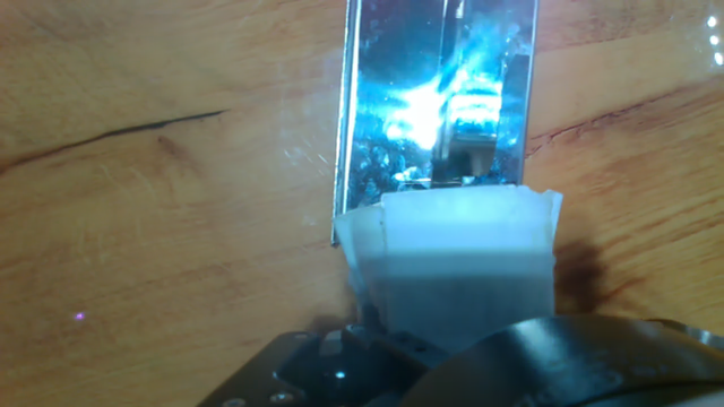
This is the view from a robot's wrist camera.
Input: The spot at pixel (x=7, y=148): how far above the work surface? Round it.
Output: 0 cm
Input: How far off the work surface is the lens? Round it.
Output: 28 cm
